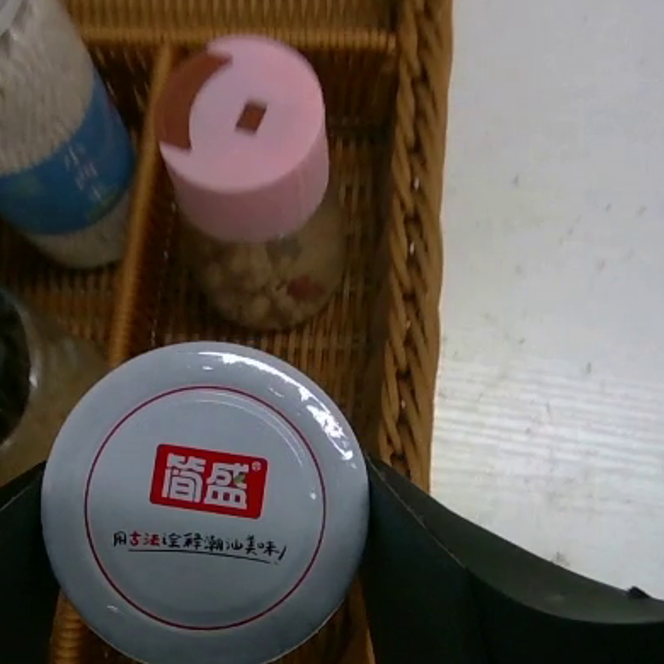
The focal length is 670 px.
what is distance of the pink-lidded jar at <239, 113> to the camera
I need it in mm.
179 mm, roughly.
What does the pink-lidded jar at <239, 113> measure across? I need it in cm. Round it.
4 cm
